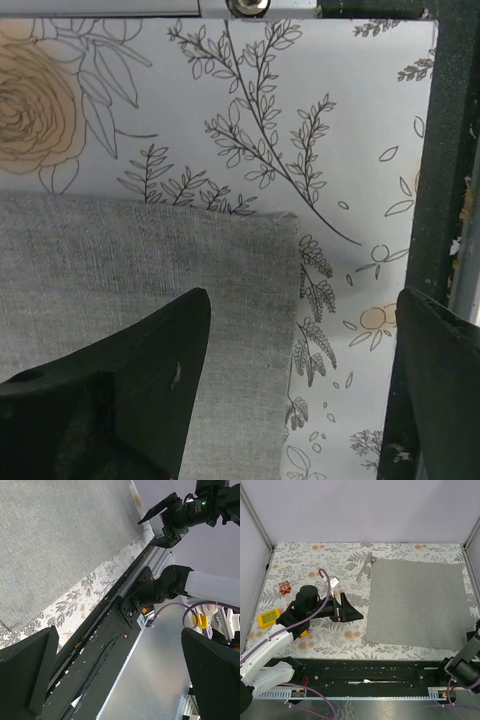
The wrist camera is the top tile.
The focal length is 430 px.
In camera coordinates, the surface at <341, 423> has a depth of 190 mm.
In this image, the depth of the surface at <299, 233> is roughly 147 mm.
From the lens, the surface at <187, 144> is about 135 mm away.
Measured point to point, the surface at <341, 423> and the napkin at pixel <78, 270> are 128 mm apart.
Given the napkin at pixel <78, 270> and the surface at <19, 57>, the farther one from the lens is the napkin at pixel <78, 270>.
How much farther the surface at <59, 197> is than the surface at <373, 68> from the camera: 23 mm.
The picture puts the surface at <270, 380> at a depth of 178 mm.
